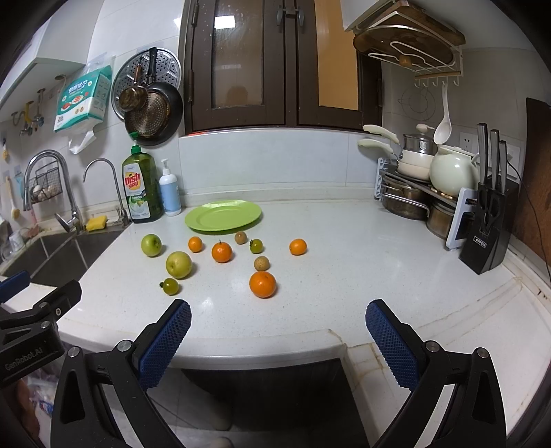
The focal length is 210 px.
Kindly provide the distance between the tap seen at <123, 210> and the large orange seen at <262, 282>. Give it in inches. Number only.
24.1
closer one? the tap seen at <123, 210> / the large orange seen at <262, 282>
large orange
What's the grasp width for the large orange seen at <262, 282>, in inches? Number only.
1.6
